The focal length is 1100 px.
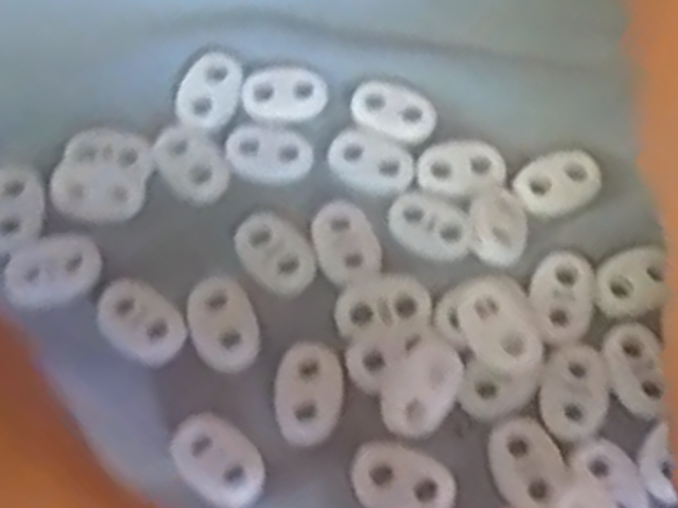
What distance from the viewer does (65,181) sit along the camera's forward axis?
0.270 m

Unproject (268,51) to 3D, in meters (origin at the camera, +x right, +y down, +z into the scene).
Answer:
(-0.018, -0.054, 0.290)

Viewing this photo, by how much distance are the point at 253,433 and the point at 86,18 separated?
123 millimetres

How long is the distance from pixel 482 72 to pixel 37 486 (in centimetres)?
17.2

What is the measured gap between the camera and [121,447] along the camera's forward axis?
0.252 m

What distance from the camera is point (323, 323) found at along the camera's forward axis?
0.850ft

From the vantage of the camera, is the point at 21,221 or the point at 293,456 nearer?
the point at 293,456

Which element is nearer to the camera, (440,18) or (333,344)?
(333,344)

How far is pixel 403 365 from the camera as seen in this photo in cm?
24.7

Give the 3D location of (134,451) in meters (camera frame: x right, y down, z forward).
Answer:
(-0.046, 0.044, 0.251)

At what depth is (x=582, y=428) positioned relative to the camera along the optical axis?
0.804 feet

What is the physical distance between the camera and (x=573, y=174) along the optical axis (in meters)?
0.272

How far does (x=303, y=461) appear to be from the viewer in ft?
0.805

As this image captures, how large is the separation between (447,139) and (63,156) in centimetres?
9.6

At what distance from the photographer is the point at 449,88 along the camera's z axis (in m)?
0.286

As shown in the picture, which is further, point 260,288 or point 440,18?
point 440,18

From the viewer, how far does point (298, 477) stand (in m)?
0.244

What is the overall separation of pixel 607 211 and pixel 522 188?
21 mm

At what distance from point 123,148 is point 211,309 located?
0.050 metres

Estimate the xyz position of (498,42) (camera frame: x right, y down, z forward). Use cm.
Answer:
(4.3, -5.7, 29.1)

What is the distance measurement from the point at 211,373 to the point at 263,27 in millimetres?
96
